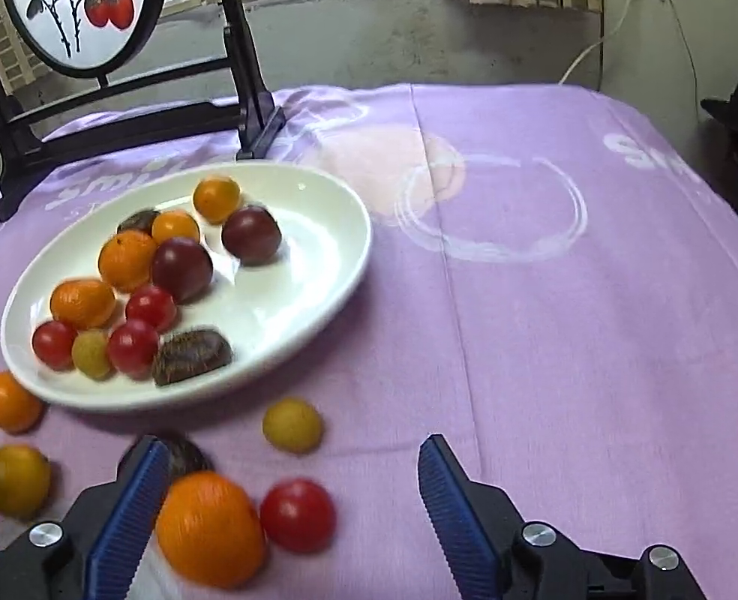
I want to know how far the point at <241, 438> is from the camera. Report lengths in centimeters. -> The camera is 20.8 cm from the point at <241, 438>.
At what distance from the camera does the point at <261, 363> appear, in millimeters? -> Close to 197 mm.
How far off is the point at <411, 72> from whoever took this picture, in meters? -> I'd say 0.987 m.
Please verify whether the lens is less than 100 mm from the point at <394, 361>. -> nope
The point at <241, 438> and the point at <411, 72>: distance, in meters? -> About 0.996 m.
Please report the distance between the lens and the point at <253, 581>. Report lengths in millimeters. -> I'd estimate 155 mm.
